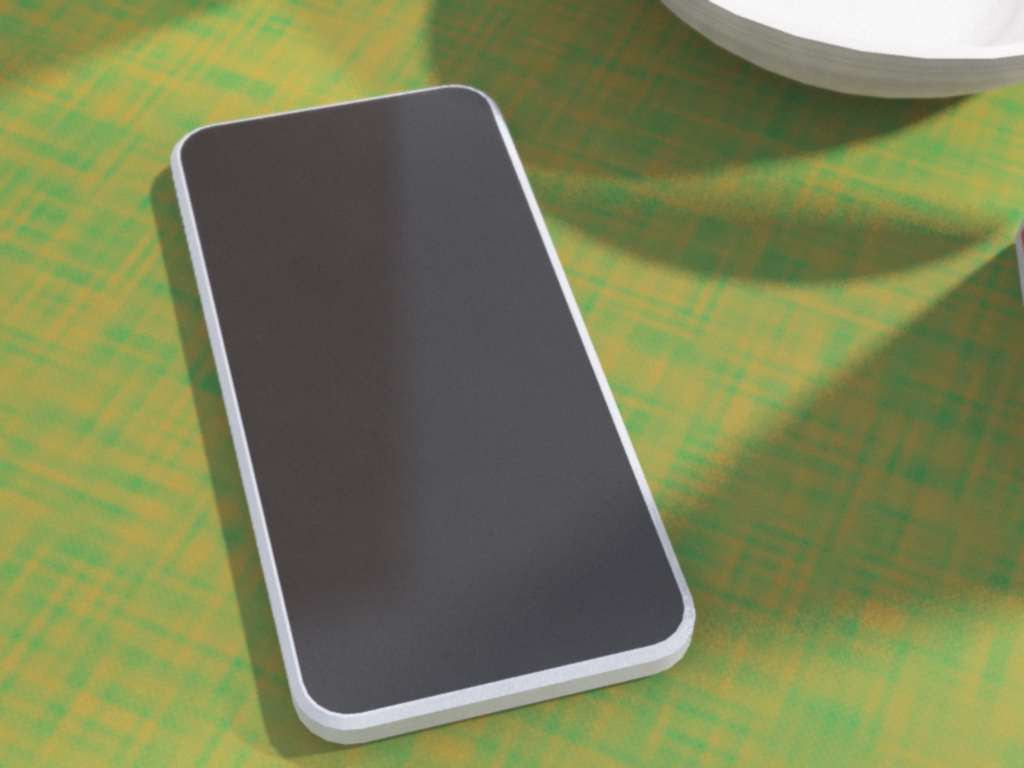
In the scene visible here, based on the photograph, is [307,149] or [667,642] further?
[307,149]

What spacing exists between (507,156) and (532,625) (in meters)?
0.11

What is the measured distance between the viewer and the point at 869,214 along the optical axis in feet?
1.25

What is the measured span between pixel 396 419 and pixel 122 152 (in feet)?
0.32

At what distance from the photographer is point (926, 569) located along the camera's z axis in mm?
327

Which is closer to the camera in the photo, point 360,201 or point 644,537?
point 644,537

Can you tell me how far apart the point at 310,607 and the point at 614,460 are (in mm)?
62

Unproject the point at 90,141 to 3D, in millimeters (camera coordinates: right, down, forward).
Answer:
(-90, -52, 387)

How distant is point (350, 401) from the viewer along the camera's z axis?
1.101 ft

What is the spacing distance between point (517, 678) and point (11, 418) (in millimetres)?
111

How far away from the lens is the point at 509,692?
30.1 cm

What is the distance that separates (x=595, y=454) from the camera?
330 mm

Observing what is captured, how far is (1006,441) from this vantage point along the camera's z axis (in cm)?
34.5

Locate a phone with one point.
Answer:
[420,418]

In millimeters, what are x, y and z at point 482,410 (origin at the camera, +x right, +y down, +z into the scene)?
(-5, 5, 335)

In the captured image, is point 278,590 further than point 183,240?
No

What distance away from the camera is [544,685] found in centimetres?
30.2

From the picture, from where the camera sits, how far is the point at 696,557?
32.7 centimetres
